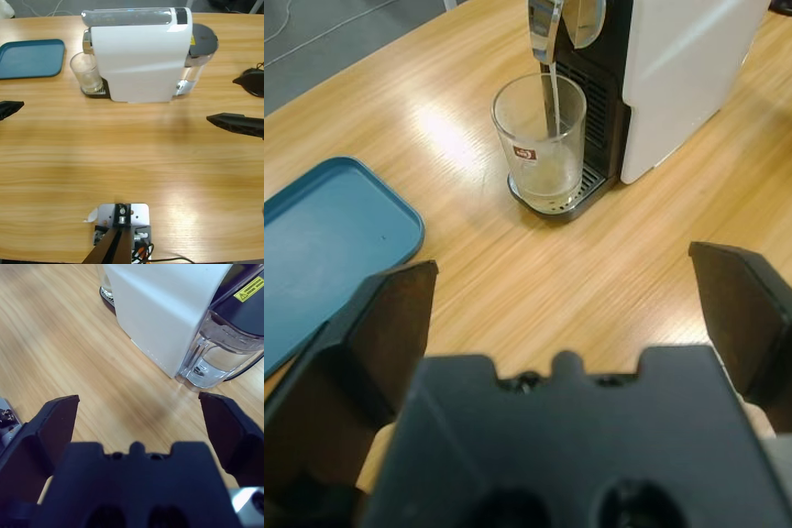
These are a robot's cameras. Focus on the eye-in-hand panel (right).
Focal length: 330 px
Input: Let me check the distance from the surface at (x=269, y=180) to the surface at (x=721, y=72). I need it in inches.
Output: It's about 20.1 inches.
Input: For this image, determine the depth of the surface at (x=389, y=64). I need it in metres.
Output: I'd say 0.491 metres.
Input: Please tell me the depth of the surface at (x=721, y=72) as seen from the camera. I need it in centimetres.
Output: Looks like 31.2 centimetres.
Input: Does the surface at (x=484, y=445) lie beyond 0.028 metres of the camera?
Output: yes
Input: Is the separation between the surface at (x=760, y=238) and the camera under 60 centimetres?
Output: yes
